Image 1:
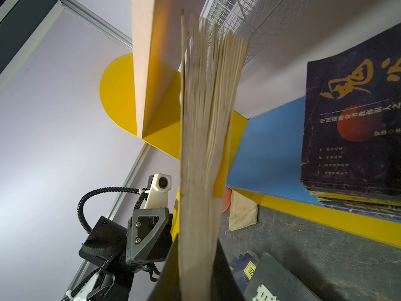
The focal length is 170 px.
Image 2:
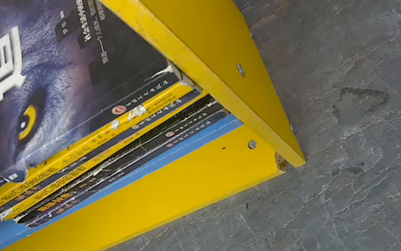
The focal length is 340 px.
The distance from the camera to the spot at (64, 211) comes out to 293 mm.
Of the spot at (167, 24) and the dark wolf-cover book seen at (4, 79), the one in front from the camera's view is the spot at (167, 24).
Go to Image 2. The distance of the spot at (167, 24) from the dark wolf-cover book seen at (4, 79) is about 148 mm.
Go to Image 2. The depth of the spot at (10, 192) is 240 mm.
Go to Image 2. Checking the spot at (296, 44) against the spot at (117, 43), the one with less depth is the spot at (117, 43).
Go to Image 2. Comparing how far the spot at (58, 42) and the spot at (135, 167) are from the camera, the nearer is the spot at (58, 42).
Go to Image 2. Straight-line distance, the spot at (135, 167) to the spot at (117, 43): 101 mm.
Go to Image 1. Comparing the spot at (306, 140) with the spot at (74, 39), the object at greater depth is the spot at (74, 39).
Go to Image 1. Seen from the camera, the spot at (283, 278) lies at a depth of 328 mm.
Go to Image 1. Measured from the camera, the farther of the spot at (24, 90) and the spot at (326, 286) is the spot at (24, 90).
